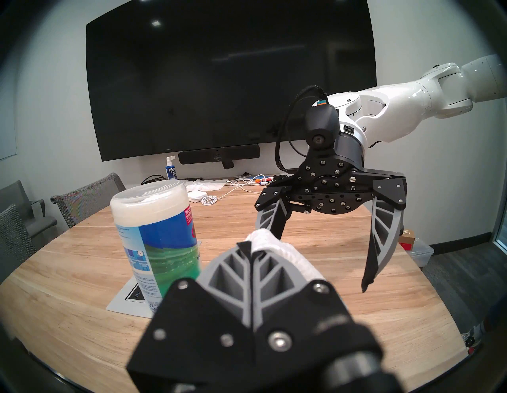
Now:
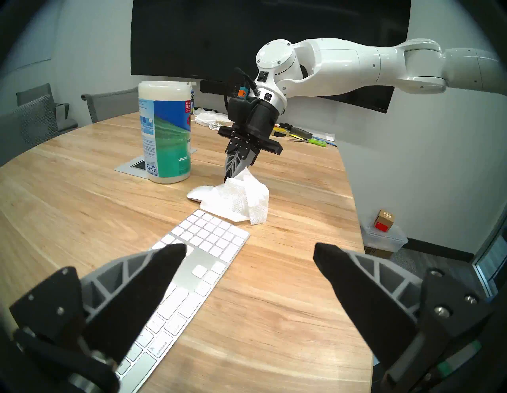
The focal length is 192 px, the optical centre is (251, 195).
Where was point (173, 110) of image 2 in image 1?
[171, 229]
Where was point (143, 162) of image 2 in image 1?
[139, 289]
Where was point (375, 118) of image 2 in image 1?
hidden
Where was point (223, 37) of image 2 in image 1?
[191, 104]
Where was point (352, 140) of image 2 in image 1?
hidden
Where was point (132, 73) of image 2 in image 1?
[103, 159]
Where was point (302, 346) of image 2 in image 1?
out of view
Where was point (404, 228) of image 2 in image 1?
[424, 238]
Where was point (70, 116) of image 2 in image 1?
[47, 213]
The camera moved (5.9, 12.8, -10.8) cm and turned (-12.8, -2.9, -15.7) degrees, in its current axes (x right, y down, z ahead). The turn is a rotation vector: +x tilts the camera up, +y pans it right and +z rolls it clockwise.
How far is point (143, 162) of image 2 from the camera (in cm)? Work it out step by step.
Same point in image 1: (139, 289)
Lens distortion: too large to triangulate
Estimated depth ≈ 51.6 cm
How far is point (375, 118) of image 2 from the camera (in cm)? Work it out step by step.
Same point in image 1: hidden, so can't triangulate
Estimated depth ≈ 109.5 cm
